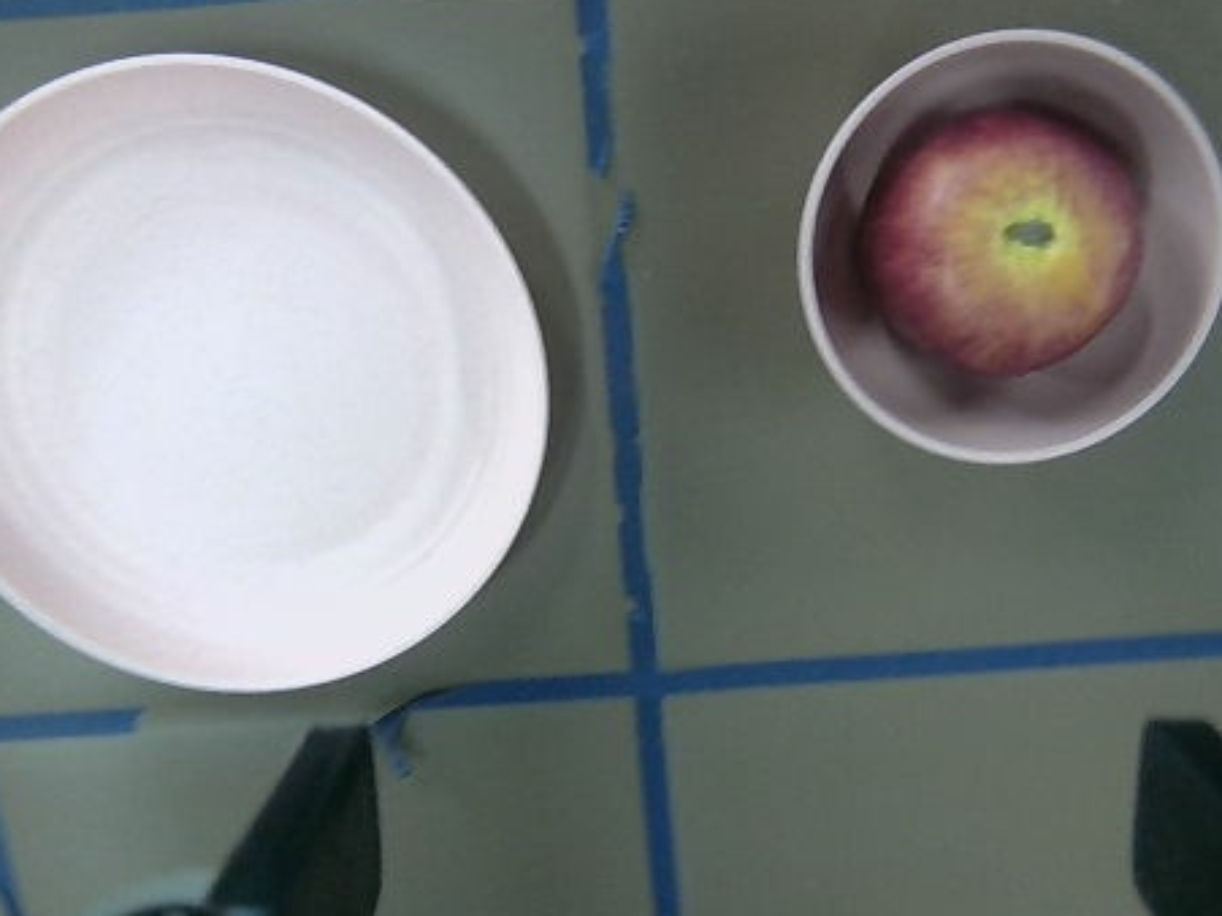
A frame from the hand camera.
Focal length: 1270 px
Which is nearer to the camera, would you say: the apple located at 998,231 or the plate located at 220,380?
the apple
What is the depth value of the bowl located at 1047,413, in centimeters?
approximately 38 centimeters
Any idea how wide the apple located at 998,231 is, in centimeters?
approximately 7 centimeters
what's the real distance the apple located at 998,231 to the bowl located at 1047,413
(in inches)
approximately 3 inches
